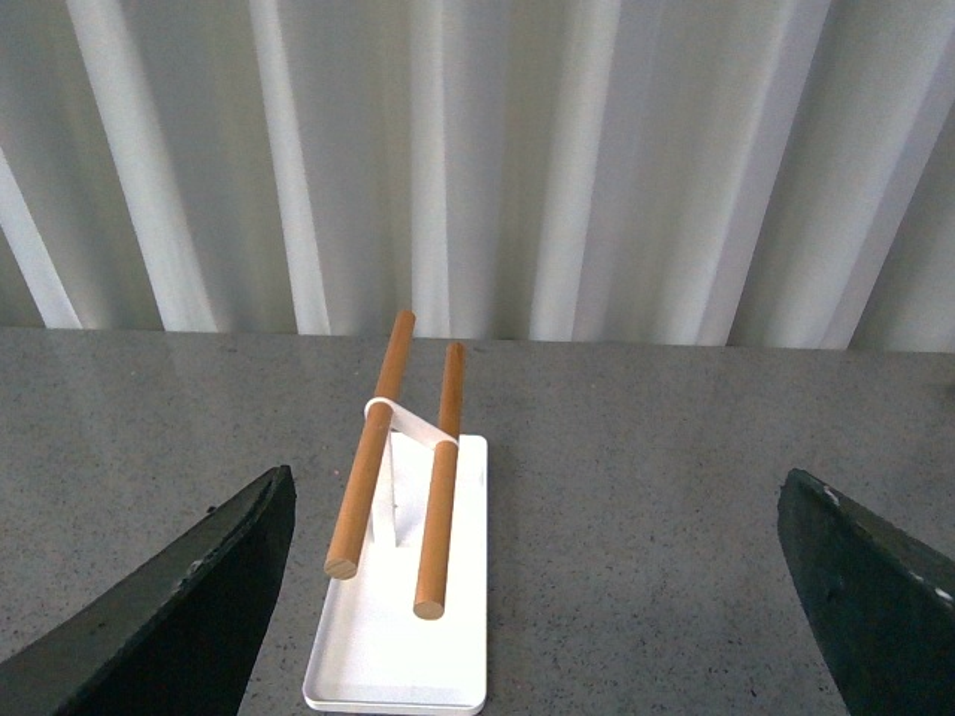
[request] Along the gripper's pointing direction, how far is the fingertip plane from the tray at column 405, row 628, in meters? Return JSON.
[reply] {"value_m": 0.167}
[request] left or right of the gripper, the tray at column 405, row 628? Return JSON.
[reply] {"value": "left"}
